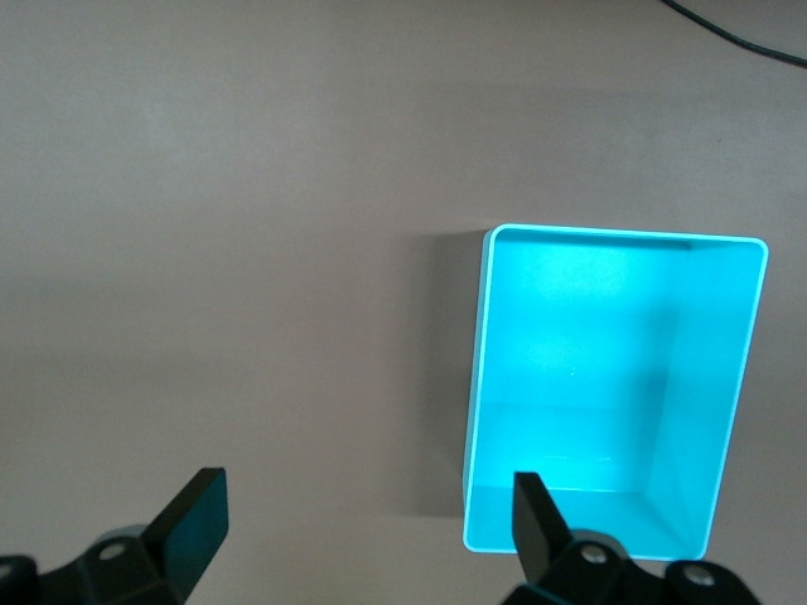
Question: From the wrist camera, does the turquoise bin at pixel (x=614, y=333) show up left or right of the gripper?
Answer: Right

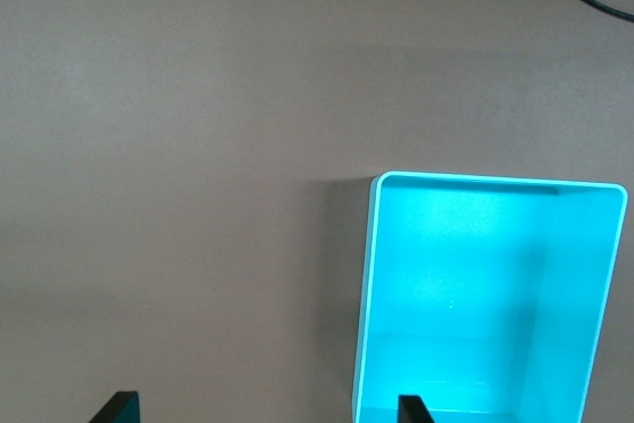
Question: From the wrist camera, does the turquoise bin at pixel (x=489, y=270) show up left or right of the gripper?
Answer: Right

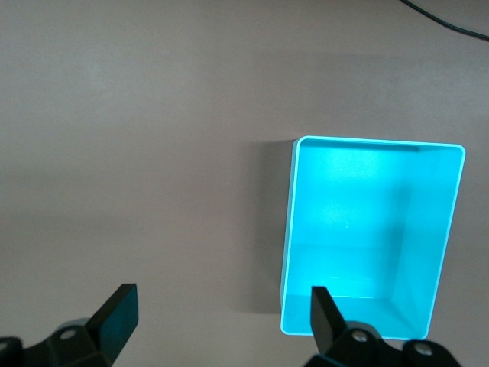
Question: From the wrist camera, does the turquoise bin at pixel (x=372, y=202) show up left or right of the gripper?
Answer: Right

